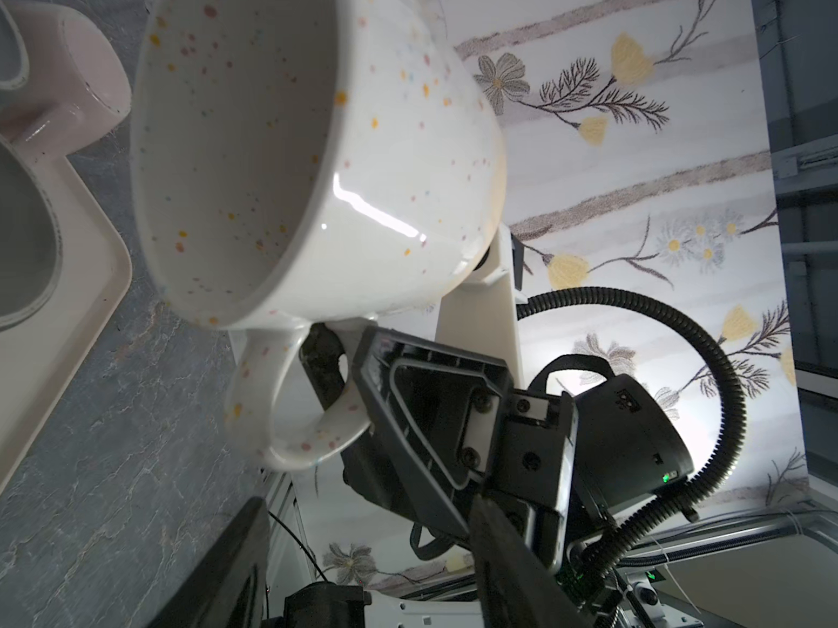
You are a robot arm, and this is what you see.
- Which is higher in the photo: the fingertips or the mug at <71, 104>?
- The mug at <71, 104>
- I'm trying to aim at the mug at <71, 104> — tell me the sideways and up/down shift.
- Left 16.6 centimetres, then up 8.9 centimetres
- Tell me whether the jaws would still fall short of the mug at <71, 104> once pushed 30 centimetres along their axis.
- No
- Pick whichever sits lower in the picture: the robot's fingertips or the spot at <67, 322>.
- The robot's fingertips
